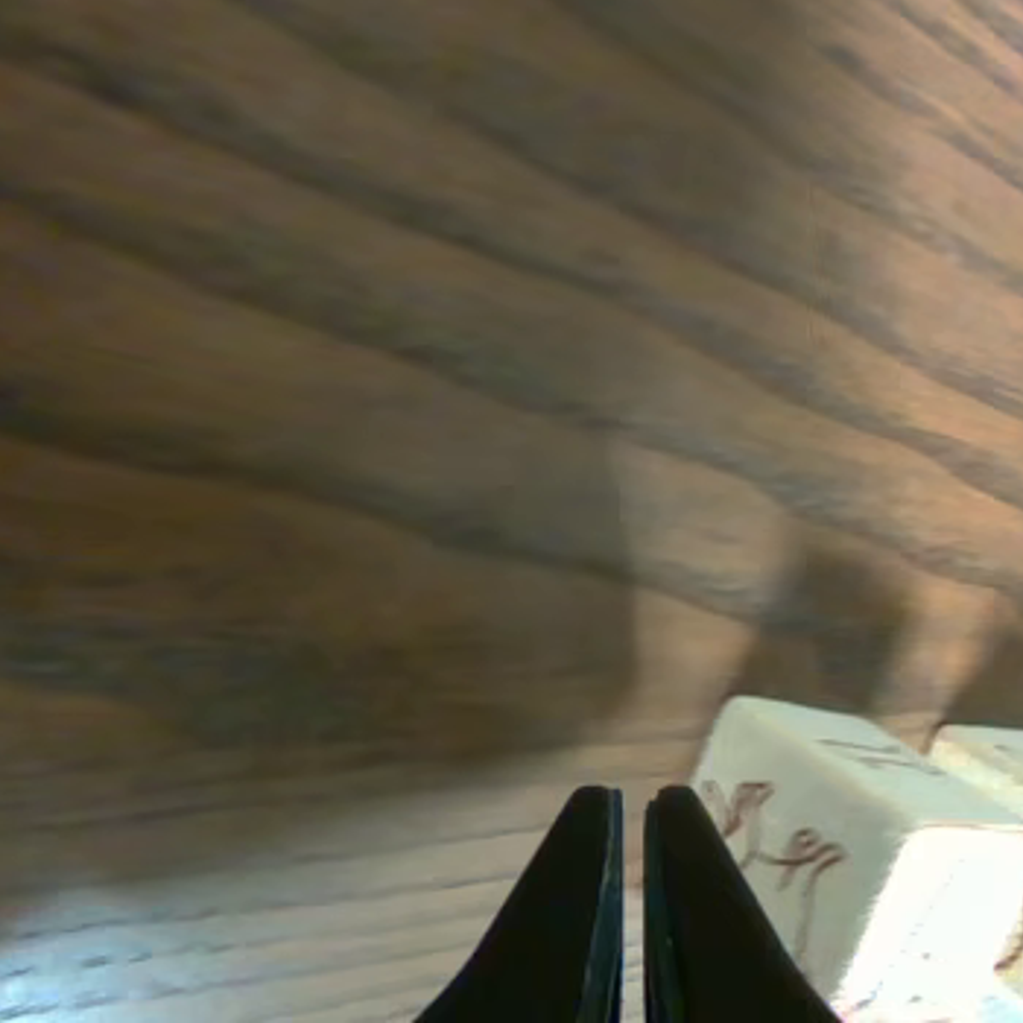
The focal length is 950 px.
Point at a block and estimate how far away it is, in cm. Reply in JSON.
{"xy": [884, 857], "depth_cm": 9.6}
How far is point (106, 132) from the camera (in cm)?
6.6
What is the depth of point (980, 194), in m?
0.12
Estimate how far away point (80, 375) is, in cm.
6.9
